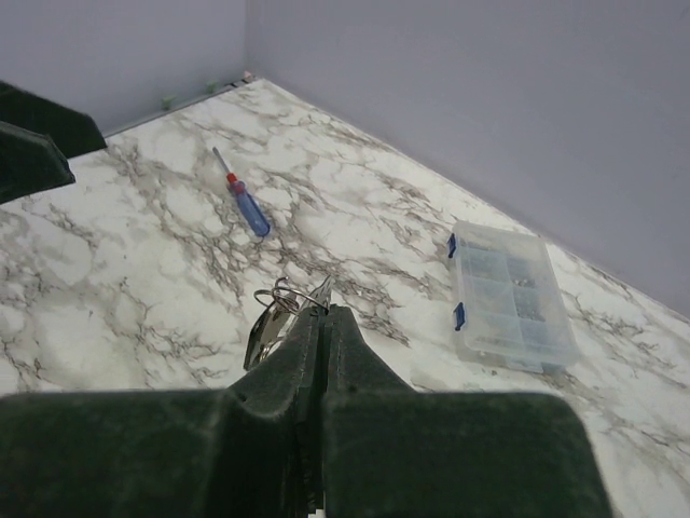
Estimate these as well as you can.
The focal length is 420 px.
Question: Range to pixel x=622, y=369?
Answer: Pixel x=622, y=369 sits about 0.530 metres away.

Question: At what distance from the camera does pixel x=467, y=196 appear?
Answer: About 0.709 metres.

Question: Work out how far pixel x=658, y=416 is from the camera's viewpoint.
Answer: 0.495 metres from the camera.

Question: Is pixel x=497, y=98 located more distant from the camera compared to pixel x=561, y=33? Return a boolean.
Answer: true

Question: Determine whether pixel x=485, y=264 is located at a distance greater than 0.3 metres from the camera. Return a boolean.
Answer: true

